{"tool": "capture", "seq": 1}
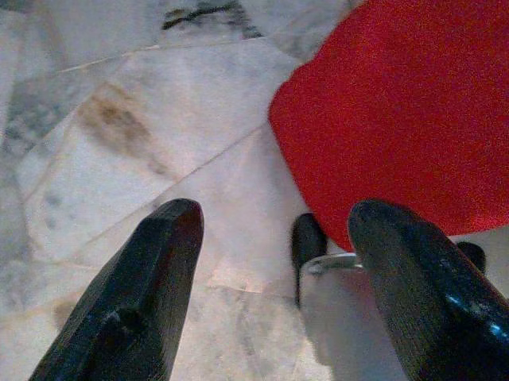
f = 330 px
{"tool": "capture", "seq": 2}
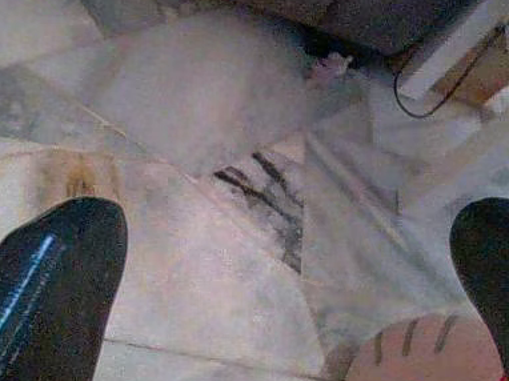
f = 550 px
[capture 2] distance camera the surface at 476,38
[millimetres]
931
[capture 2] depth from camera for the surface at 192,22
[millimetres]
962
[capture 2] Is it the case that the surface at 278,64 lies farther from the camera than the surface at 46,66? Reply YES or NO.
YES
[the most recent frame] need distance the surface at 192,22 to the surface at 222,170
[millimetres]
299
